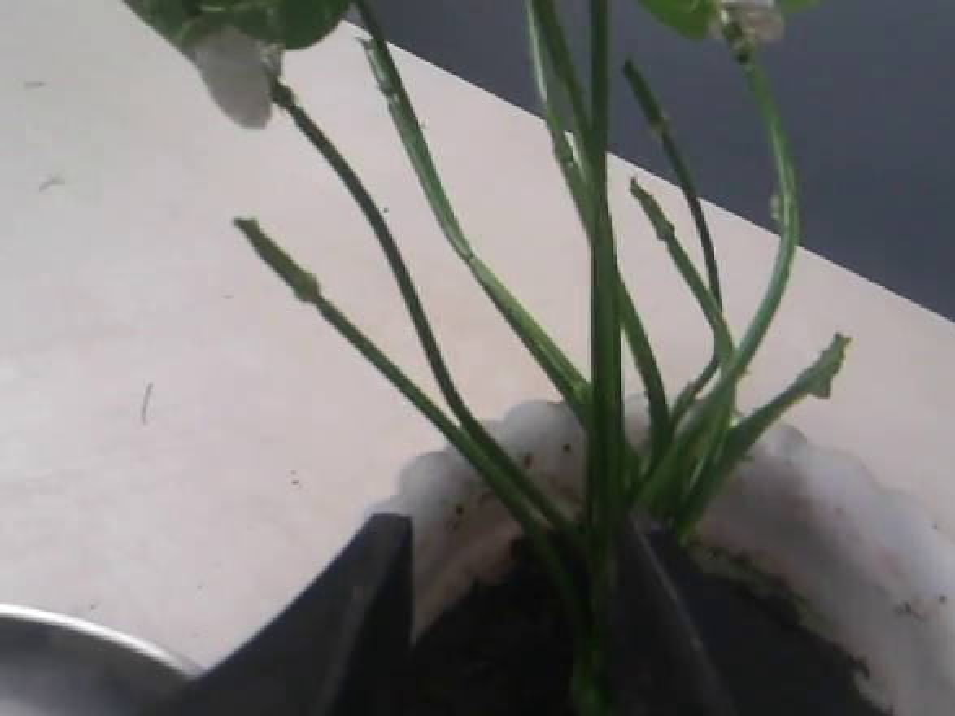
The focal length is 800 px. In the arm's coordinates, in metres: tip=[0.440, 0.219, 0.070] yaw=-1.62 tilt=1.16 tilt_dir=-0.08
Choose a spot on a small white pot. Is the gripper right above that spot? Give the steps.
Small white pot: pixel (846, 521)
Going straight down, the gripper lands at: (488, 712)
Error right in the picture ≈ 0.072 m
Error up in the picture ≈ 0.033 m
Picture right, in the arm's axes = (cos(yaw), sin(yaw)) = (cos(-1.62), sin(-1.62)) = (-0.049, -0.999)
Picture up, in the arm's axes = (-sin(yaw), cos(yaw)) = (0.999, -0.049)
Move = error right × picture right + error up × picture up = 0.072 × (-0.049, -0.999) + 0.033 × (0.999, -0.049) = (0.029, -0.074) m
Target = tip + move = (0.440, 0.219) + (0.029, -0.074) = (0.469, 0.145) m
Length of the move = √(0.029² + (-0.074)²) = 0.079 m
Lined up (within 0.02 m)? 0.079 ≥ 0.02, so no
